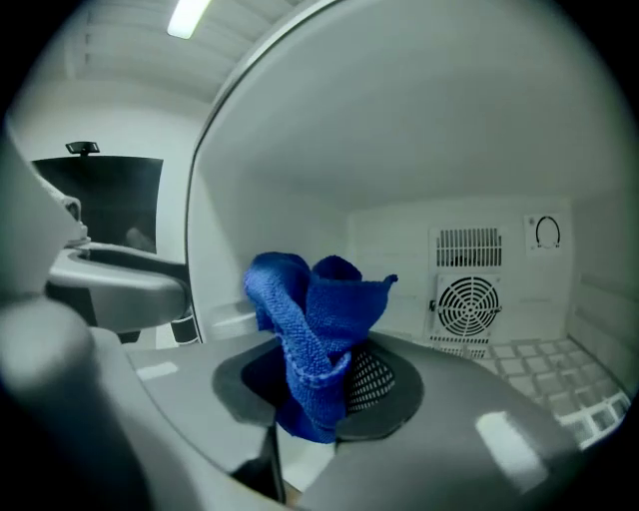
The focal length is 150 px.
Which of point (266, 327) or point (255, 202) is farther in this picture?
point (255, 202)

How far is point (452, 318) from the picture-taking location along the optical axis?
0.481ft

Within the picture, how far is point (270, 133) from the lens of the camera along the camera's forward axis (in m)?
0.064

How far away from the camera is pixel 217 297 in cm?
8.8

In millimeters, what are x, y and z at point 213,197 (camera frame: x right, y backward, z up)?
(-73, -85, 37)

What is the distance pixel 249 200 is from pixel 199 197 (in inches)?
1.44

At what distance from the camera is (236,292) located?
99 millimetres

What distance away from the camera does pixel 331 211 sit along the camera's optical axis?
19.8cm

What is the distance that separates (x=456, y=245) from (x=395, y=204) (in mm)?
96

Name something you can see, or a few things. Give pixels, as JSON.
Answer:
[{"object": "round fan grille", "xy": [468, 304]}]

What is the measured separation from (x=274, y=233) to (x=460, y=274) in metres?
0.219

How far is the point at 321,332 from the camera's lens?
65mm

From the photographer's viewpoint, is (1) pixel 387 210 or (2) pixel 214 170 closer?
(2) pixel 214 170

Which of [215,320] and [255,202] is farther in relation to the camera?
[255,202]

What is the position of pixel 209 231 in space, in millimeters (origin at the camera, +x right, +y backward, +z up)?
(-74, -85, 14)

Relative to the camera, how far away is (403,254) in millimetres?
192

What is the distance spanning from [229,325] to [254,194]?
10.2 cm

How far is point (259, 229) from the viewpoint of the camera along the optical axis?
115 millimetres
